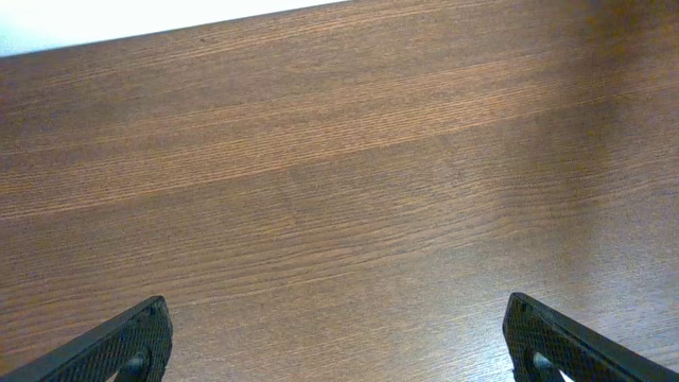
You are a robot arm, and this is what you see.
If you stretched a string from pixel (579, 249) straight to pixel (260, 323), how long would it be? 30.1 cm
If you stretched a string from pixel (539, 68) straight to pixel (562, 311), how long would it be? 23.4 cm
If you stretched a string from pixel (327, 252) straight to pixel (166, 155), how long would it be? 16.7 cm
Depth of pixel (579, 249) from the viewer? 32.1 cm
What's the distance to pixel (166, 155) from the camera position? 30.5 cm
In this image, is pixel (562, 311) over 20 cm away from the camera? Yes
